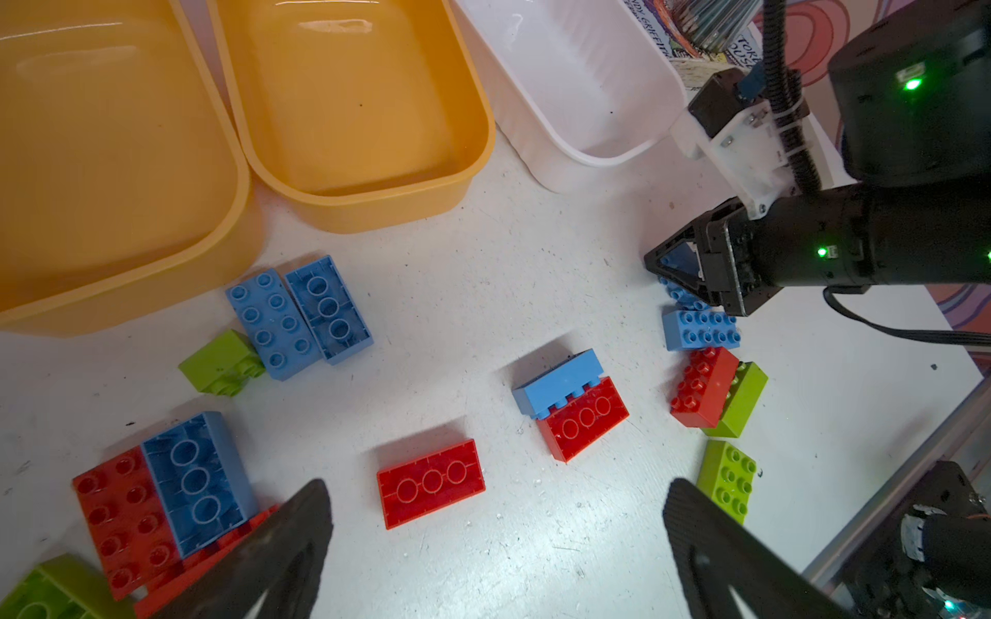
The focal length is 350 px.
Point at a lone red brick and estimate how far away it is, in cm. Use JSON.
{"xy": [430, 483], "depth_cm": 22.4}
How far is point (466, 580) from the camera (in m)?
0.23
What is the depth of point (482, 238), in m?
0.30
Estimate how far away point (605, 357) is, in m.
0.30
